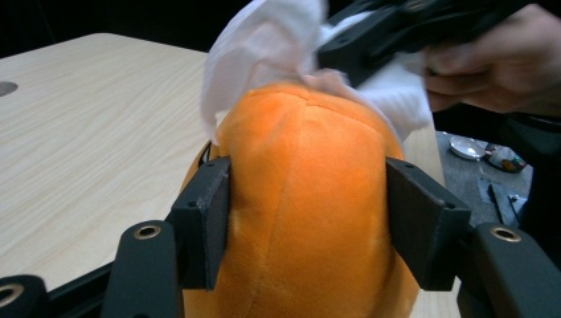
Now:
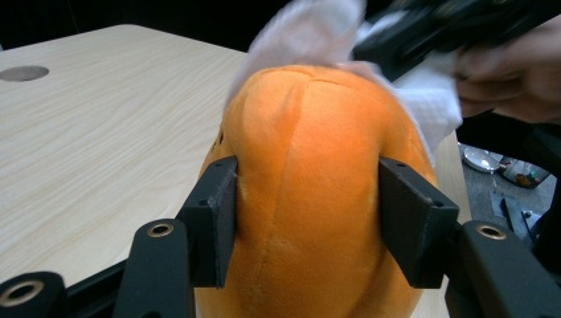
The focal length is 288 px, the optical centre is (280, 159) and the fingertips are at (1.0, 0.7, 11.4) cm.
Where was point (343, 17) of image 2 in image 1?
[304, 18]
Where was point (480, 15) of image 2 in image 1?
[449, 11]
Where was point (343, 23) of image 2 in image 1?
[305, 23]
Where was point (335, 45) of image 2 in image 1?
[298, 50]
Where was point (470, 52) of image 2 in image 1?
[439, 48]
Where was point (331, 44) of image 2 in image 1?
[294, 48]
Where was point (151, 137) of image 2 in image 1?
[126, 149]
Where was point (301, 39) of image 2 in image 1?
[259, 42]
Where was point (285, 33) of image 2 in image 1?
[242, 37]
